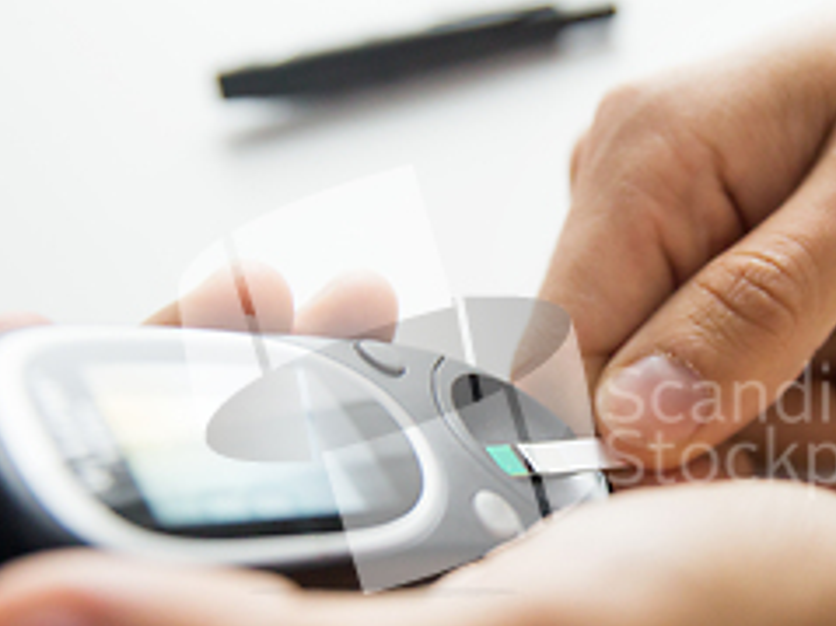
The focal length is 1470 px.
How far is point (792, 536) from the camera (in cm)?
19.4
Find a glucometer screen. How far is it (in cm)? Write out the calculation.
Position in the image: (222, 487)
Edge pixels: (50, 421), (421, 487)
Span in pixels = √((421 - 50)² + (487 - 421)²) = 377 px
Actual span ≈ 4.7 cm
Depth = focal length × actual span / span in pixels = 1470 × 4.7 / 377 = 18.3 cm
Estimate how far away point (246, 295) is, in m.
0.251
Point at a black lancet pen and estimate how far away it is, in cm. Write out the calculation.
Position in the image: (407, 54)
Edge pixels: (222, 92), (613, 12)
Span in pixels = √((613 - 222)² + (92 - 12)²) = 399 px
Actual span ≈ 9.6 cm
Depth = focal length × actual span / span in pixels = 1470 × 9.6 / 399 = 35.4 cm
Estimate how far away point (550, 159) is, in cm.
32.5
